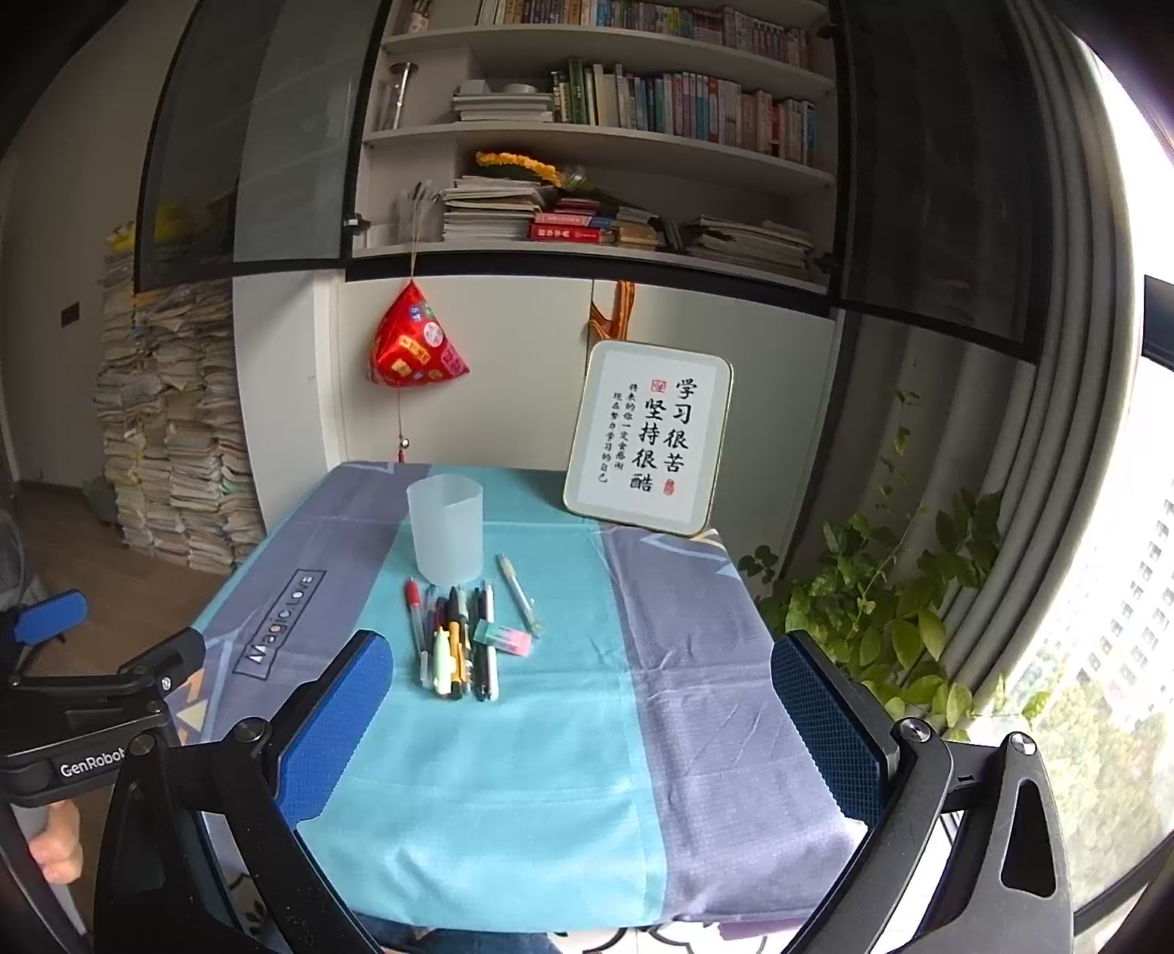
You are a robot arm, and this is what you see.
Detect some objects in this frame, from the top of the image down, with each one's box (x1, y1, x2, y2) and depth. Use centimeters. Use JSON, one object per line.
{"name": "stack of papers", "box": [442, 175, 557, 241], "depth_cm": 75.2}
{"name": "stack of papers", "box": [686, 217, 813, 278], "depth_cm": 84.7}
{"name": "red book", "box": [530, 222, 602, 244], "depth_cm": 75.1}
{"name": "red hanging pouch", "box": [368, 280, 469, 387], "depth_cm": 70.5}
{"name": "white framed calligraphy sign", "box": [564, 341, 732, 536], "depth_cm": 58.3}
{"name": "green potted plant", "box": [738, 390, 1002, 740], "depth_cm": 57.6}
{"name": "translucent plastic cup", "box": [407, 474, 483, 589], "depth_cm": 40.8}

